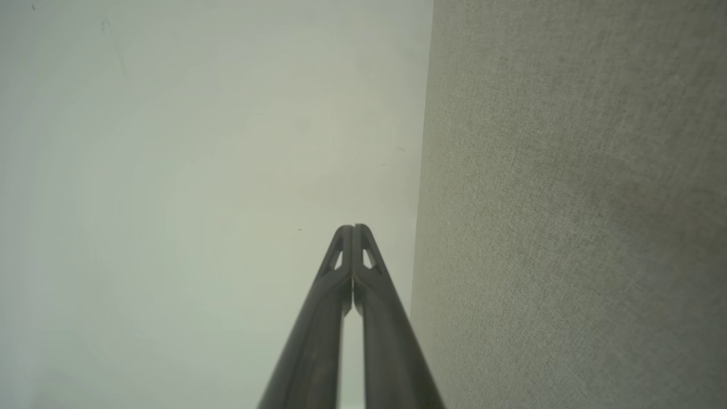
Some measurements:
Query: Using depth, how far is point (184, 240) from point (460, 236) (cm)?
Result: From point (184, 240) to point (460, 236) it is 53 cm.
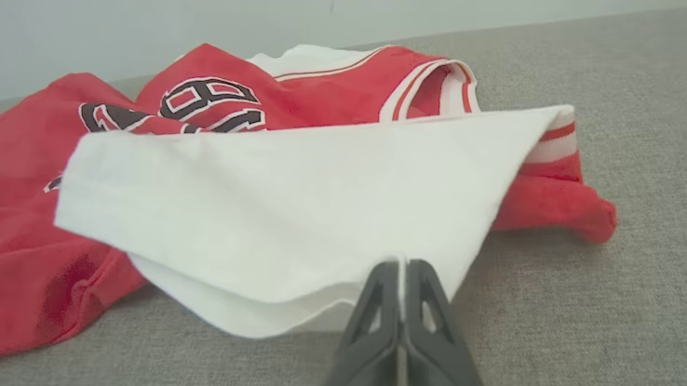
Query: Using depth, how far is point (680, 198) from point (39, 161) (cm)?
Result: From point (680, 198) to point (39, 161) it is 35 cm.
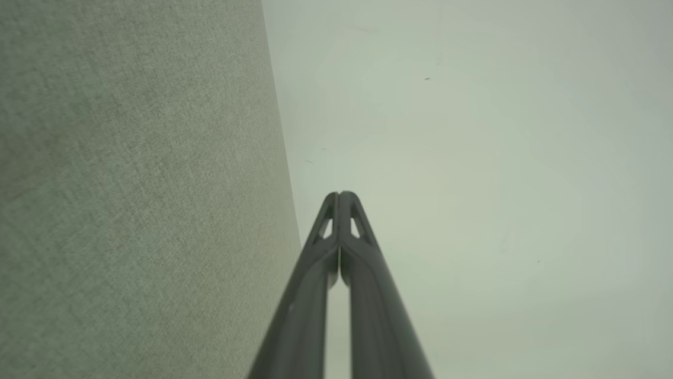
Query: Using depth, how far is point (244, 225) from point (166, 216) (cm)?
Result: From point (244, 225) to point (166, 216) it is 13 cm.
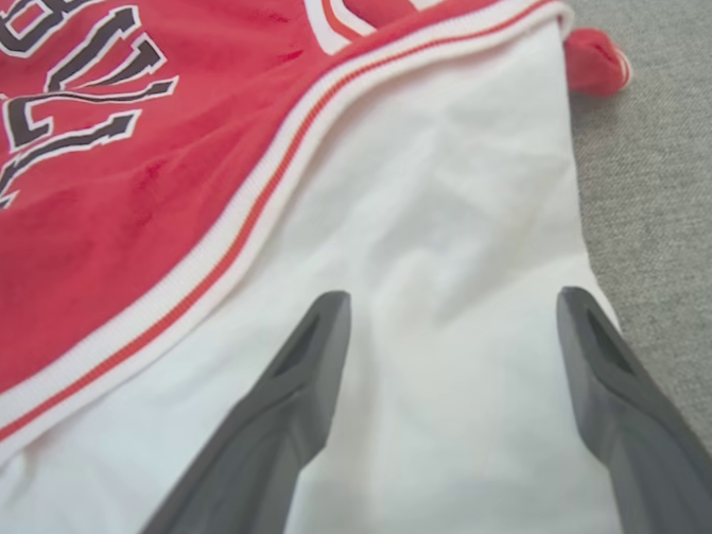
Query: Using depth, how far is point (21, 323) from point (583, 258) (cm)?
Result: From point (21, 323) to point (583, 258) it is 14 cm.
